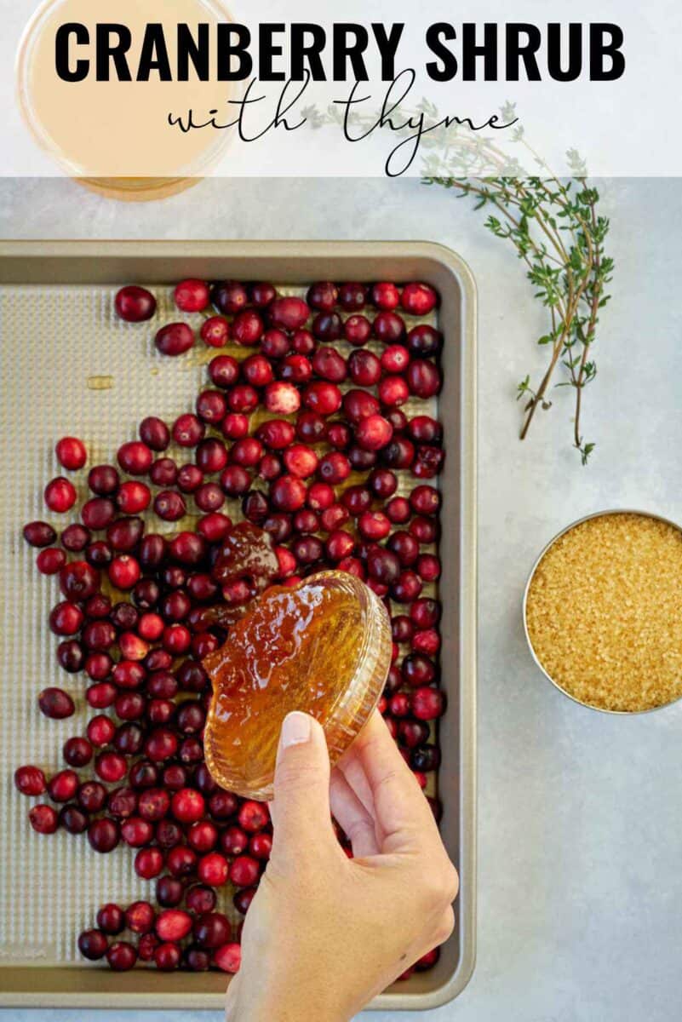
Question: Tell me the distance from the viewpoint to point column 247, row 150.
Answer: Approx. 658 mm.

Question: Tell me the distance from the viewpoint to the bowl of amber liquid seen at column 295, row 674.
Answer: Approx. 535 mm.

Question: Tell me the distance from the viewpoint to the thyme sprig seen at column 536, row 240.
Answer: Approx. 655 mm.

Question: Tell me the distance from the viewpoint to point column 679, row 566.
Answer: Approx. 616 mm.

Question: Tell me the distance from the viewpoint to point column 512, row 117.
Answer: Approx. 665 mm.

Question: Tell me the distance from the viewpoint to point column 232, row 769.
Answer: Approx. 540 mm.

